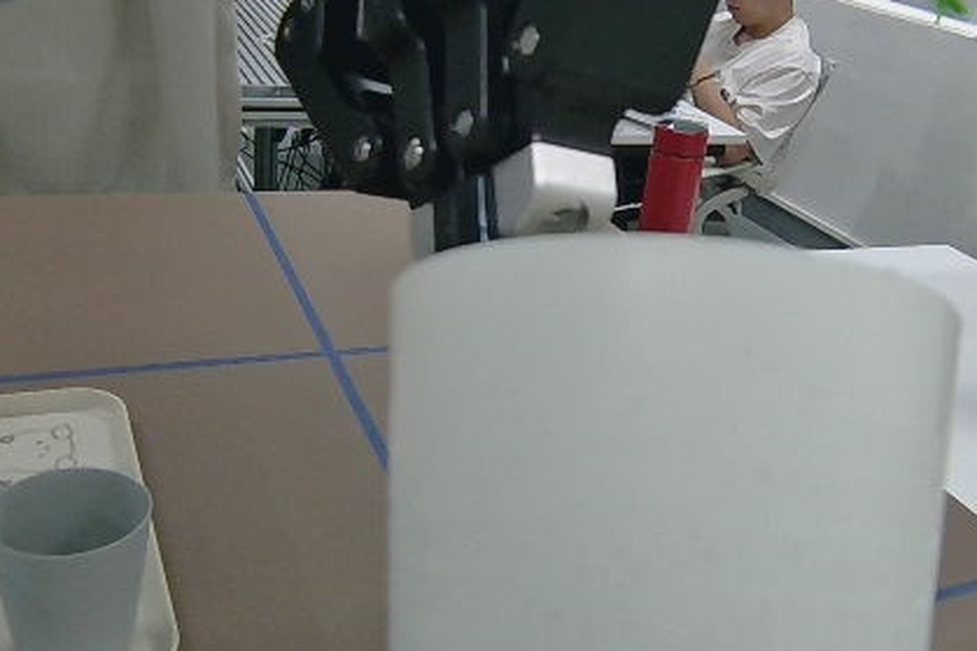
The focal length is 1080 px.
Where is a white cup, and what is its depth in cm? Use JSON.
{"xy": [665, 547], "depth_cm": 12.9}
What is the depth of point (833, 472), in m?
0.134
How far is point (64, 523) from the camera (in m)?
0.559
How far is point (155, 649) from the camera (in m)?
0.568
